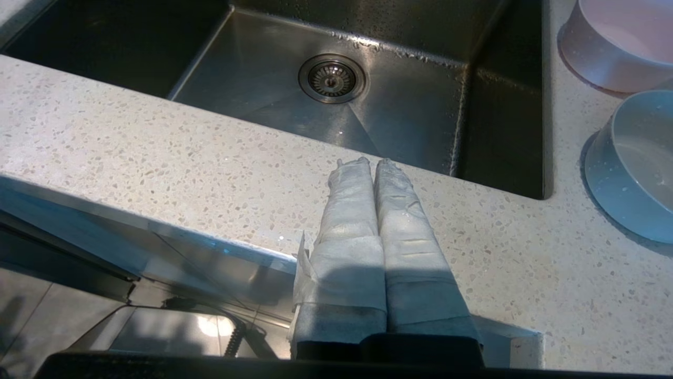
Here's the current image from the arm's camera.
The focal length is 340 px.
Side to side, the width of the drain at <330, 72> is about 117 mm.
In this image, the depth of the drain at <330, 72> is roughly 605 mm.
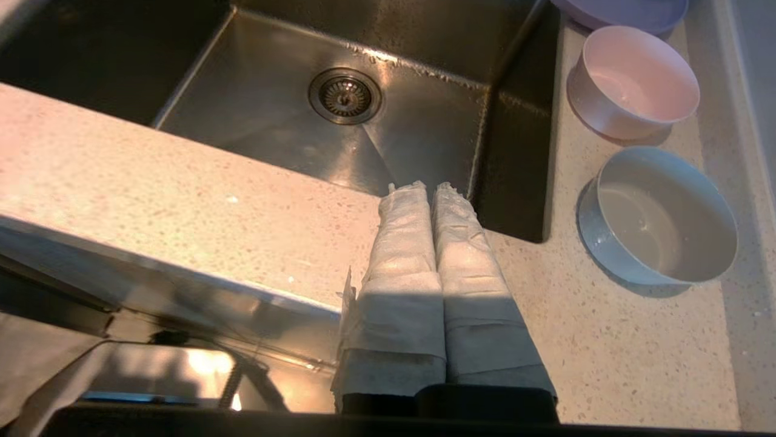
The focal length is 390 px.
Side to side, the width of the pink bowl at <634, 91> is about 123 mm.
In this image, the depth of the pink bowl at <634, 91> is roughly 414 mm.
